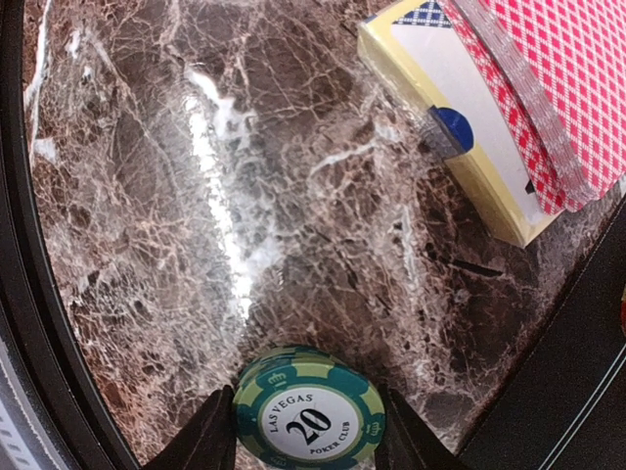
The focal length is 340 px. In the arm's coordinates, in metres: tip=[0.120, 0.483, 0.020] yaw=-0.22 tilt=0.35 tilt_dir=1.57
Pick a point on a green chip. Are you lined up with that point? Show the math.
Green chip: at (309, 413)
Where the gripper would land: (305, 405)
Error right in the image ~ 0.002 m
Error up in the image ~ 0.008 m (measured in the arm's xy plane; from this camera angle, the point appears below the landing spot)
Image right, in the arm's axes = (cos(yaw), sin(yaw)) = (cos(-0.22), sin(-0.22)) = (0.976, -0.218)
Image up, in the arm's axes = (-sin(yaw), cos(yaw)) = (0.218, 0.976)
Move = error right * image right + error up * image up = 0.002 * (0.976, -0.218) + 0.008 * (0.218, 0.976) = (0.004, 0.007) m
New position = tip + move = (0.120, 0.483) + (0.004, 0.007) = (0.124, 0.490) m
Distance to move = sqrt(0.004**2 + 0.007**2) = 0.008 m
Lined up (within 0.02 m)? 0.008 < 0.02, so yes
